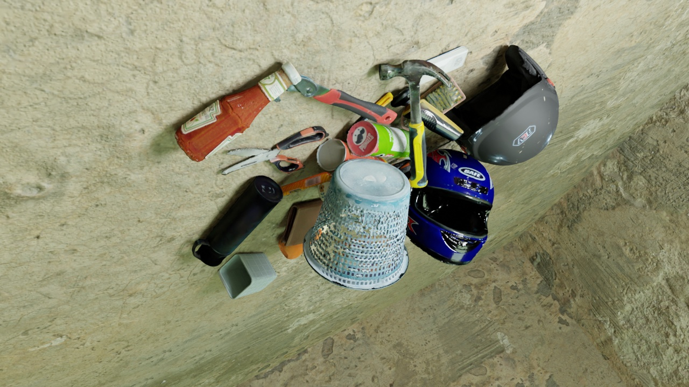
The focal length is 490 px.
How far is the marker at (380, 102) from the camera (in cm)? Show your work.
Opposite edges: (345, 132), (393, 94)
Actual span across the line of sight: about 12.3 cm
Apparent span = sqrt((393 - 345)^2 + (132 - 94)^2) = 61 px
Distance from the camera = focal length * actual span / apparent span = 490 * 12.3 / 61 = 98.8 cm
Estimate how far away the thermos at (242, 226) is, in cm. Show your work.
Opposite edges: (274, 181), (201, 261)
Actual span across the line of sight: about 22.5 cm
Apparent span = sqrt((274 - 201)^2 + (261 - 181)^2) = 108 px
Distance from the camera = focal length * actual span / apparent span = 490 * 22.5 / 108 = 102.1 cm
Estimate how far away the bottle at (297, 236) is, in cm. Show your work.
Opposite edges: (306, 214), (286, 258)
Actual span across the line of sight: about 12.6 cm
Apparent span = sqrt((306 - 286)^2 + (258 - 214)^2) = 48 px
Distance from the camera = focal length * actual span / apparent span = 490 * 12.6 / 48 = 128.6 cm
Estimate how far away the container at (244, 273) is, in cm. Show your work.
Opposite edges: (224, 285), (270, 262)
Actual span across the line of sight: about 13.3 cm
Apparent span = sqrt((270 - 224)^2 + (285 - 262)^2) = 51 px
Distance from the camera = focal length * actual span / apparent span = 490 * 13.3 / 51 = 127.8 cm
